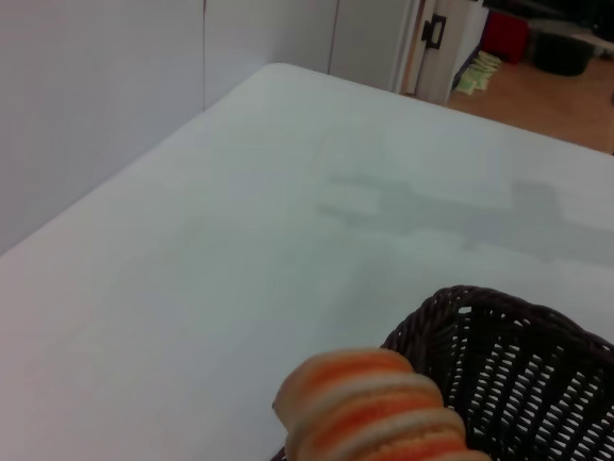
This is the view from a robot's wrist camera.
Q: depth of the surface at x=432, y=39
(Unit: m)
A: 2.261 metres
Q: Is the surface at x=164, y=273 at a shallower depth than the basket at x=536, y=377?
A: no
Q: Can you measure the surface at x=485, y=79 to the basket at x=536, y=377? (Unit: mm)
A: 2445 millimetres
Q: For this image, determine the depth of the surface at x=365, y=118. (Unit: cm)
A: 88.8 centimetres
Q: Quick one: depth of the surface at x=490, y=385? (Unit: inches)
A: 17.8 inches
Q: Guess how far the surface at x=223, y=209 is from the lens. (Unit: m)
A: 0.687 metres
